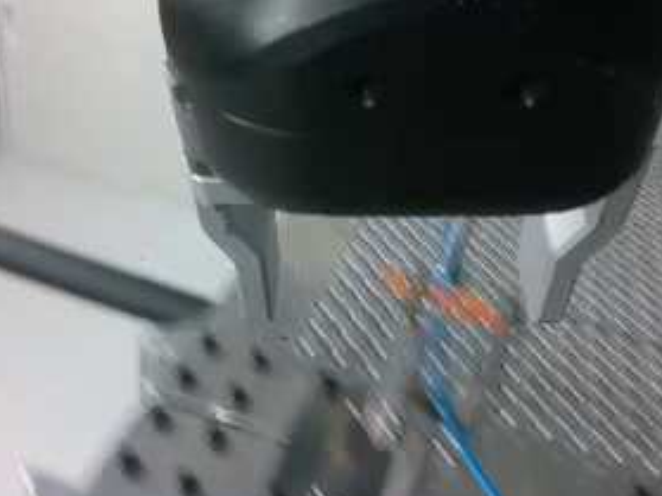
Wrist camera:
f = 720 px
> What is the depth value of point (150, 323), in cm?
48.6
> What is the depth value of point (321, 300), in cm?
46.9
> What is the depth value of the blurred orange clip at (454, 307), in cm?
48.9
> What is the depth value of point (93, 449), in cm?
124.6
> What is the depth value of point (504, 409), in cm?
41.4
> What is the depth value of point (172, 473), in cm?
33.9
